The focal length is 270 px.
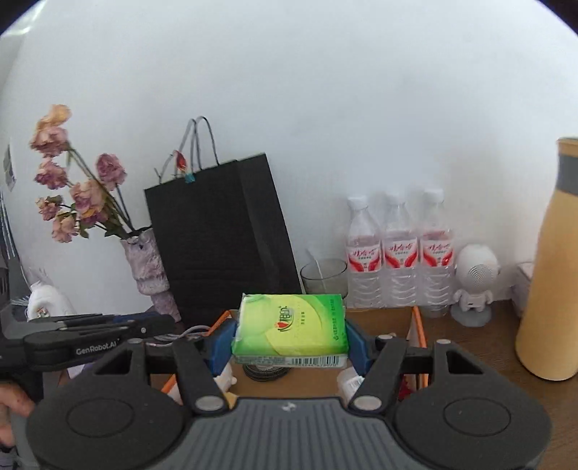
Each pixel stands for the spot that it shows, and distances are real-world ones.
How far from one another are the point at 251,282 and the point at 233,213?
4.76 inches

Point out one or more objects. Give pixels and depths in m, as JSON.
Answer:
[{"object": "glossy green tissue pack", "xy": [289, 331], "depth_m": 0.122}]

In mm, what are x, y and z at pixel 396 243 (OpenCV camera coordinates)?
(166, -27, 399)

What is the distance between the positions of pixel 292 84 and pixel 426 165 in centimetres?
26.4

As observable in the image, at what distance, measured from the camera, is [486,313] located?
38.2cm

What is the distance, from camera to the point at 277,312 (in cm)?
12.9

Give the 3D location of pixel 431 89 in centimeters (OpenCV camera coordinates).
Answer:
(22.5, -27.2, 32.1)

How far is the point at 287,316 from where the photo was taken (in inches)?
5.04

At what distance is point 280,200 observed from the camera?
19.49 inches

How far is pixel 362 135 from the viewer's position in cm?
39.6

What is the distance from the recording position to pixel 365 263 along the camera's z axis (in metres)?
0.429

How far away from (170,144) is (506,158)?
2.198 feet

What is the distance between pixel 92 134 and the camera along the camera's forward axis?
0.590m

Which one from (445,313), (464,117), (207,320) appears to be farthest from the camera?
(207,320)

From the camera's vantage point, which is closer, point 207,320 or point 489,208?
point 489,208

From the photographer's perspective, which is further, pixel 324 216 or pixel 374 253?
pixel 324 216

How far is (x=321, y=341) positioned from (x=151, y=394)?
81mm

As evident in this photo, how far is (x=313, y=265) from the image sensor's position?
20.02 inches
